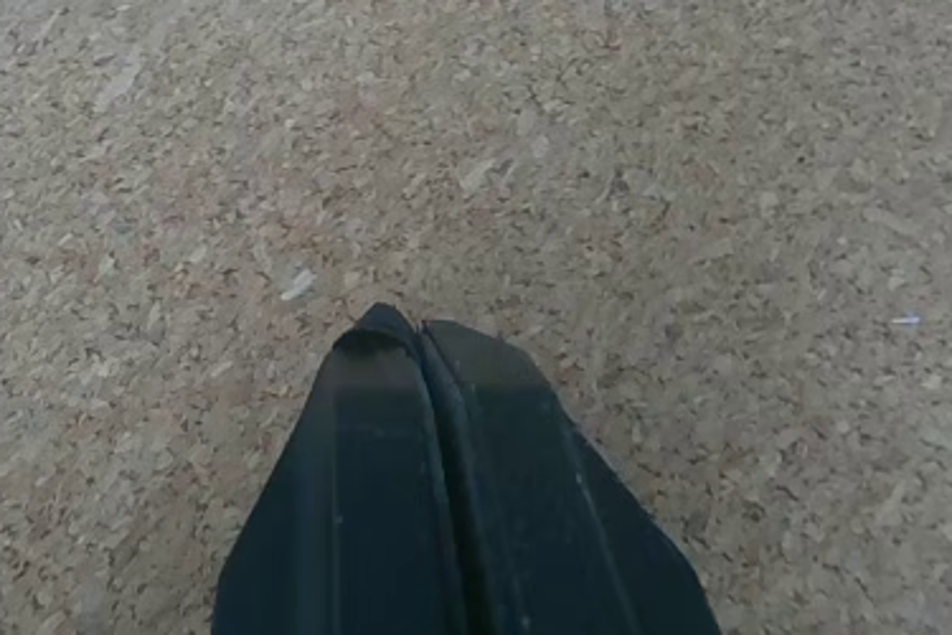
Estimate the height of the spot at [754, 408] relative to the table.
0.0 cm
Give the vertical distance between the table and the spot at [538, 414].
2.0 cm
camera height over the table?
9.5 cm
